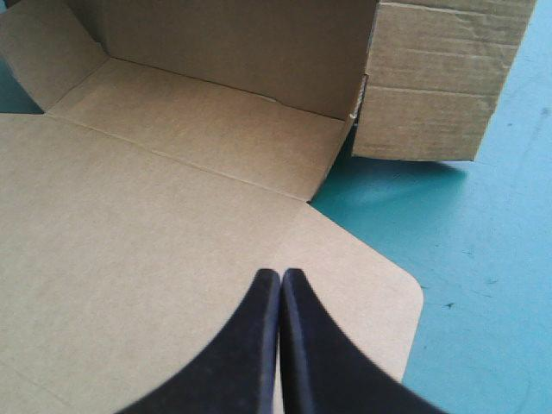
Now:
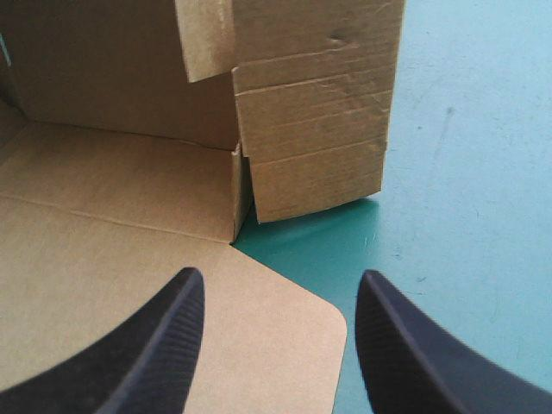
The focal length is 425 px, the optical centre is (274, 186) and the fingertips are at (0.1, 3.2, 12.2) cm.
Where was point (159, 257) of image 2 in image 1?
[238, 205]
